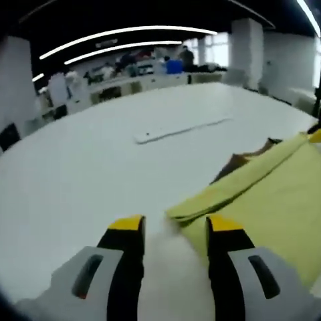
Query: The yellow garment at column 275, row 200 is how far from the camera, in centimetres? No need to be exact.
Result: 13
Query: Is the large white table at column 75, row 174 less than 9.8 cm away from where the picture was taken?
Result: no
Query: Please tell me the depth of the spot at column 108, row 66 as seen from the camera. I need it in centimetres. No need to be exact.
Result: 465
